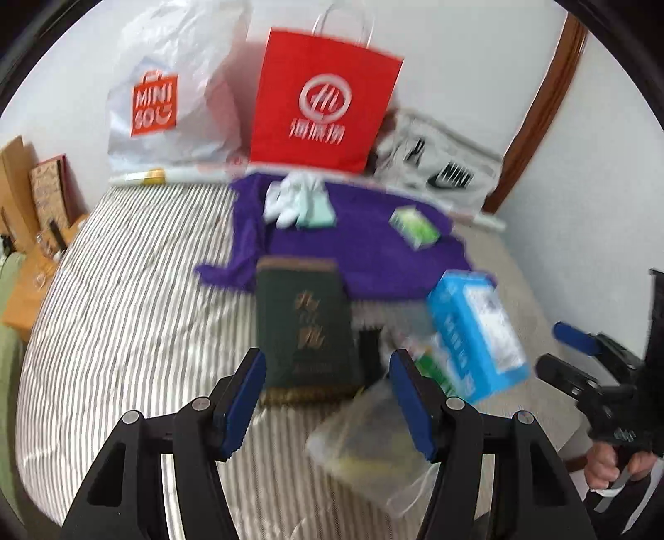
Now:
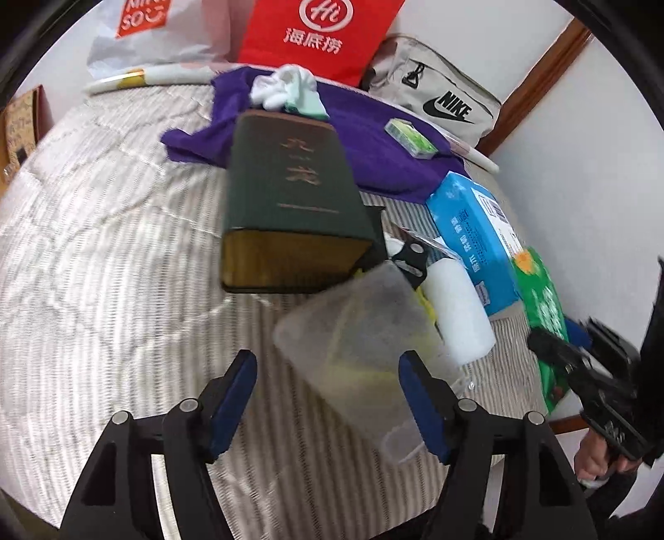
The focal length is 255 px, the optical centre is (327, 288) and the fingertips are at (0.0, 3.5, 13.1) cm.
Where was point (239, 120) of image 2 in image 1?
[258, 269]
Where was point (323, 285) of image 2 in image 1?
[335, 399]
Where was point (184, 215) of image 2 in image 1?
[223, 341]
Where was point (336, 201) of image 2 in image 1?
[334, 356]
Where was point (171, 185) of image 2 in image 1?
[209, 312]
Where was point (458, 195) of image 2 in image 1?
[450, 300]
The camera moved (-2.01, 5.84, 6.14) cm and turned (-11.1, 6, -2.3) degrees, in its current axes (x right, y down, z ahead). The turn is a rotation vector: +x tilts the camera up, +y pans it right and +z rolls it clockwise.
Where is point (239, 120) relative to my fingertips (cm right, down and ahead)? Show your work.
Same point in image 1: (258, 269)
Lens distortion: too large to triangulate
Depth ≈ 14.3 cm
Right of the camera ≈ -6.2 cm
Down from the camera ≈ -11.8 cm
Offset = (right, down, depth) - fingertips = (-6.2, -11.8, 14.3) - (0.0, 3.5, 13.1) = (-6.2, -15.3, 1.2) cm
Is that point where the fingertips would close? no
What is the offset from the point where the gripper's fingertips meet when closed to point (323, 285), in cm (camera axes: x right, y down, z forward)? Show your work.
Same point in image 1: (335, 399)
Lens distortion: too large to triangulate
Depth ≈ 16.7 cm
Right of the camera = (x - centre x) * depth / focal length = (323 - 327) * 16.7 / 255 = -0.3 cm
Down from the camera = (y - centre y) * depth / focal length = (285 - 288) * 16.7 / 255 = -0.2 cm
Offset = (right, down, depth) - fingertips = (-0.3, -0.2, 16.7) - (0.0, 3.5, 13.1) = (-0.3, -3.7, 3.6) cm
Is that point where the fingertips would close? no
